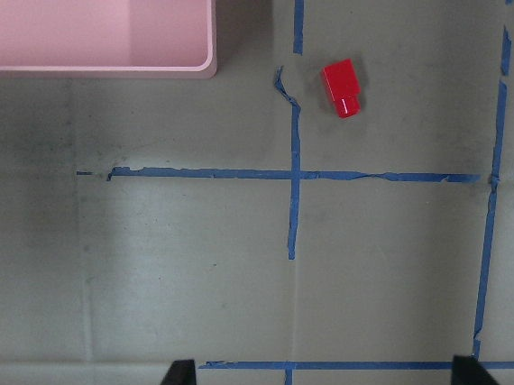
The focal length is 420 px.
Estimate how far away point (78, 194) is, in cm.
48.6
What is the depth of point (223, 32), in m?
0.46
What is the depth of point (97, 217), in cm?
49.1
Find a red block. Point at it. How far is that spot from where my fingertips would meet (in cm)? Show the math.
Where the fingertips would meet: pixel (321, 367), depth: about 16.0 cm
Red block: pixel (342, 87), depth: about 44.8 cm
Forward = object depth - fingertip depth = 44.8 - 16.0 = 28.8 cm
Right of the fingertips: about 4.3 cm
Down from the fingertips: about -19.5 cm
Distance = sqrt(forward^2 + right^2 + down^2) = sqrt(28.8^2 + 4.3^2 + (-19.5)^2) = 35.0 cm
